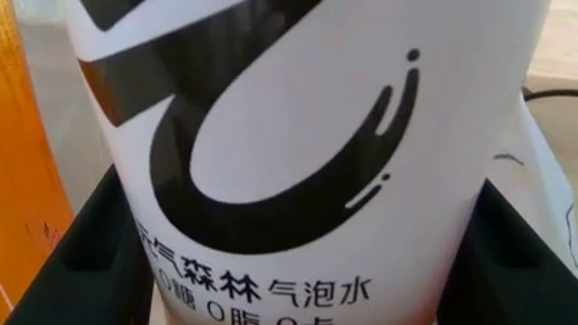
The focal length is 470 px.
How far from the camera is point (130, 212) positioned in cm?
9.1

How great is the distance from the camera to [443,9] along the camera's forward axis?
51 millimetres

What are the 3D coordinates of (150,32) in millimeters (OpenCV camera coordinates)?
(-16, -15, 52)

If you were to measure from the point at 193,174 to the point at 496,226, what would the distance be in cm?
6.1

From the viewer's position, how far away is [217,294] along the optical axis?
0.072 metres

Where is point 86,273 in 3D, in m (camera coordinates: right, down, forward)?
(-0.034, 0.019, 0.077)

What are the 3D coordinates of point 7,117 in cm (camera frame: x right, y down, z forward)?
(-7.4, -1.2, 11.7)

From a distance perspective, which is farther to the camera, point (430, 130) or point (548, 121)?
point (548, 121)

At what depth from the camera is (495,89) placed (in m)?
0.061

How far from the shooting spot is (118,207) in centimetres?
9.3

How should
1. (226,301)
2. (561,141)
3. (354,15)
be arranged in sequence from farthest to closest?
(561,141), (226,301), (354,15)

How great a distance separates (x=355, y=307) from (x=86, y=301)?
0.138ft

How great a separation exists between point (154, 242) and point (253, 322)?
0.065ft

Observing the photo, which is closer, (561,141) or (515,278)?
(515,278)

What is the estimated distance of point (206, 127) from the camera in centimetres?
5.6

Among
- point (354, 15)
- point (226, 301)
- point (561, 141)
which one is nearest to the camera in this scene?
point (354, 15)

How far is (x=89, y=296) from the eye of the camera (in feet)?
0.240

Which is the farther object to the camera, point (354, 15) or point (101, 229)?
point (101, 229)

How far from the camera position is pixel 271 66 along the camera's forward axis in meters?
0.052

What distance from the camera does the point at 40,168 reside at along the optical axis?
0.133 m

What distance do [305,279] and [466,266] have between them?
35 mm

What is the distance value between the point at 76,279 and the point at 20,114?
0.223 feet

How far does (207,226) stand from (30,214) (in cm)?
8.9
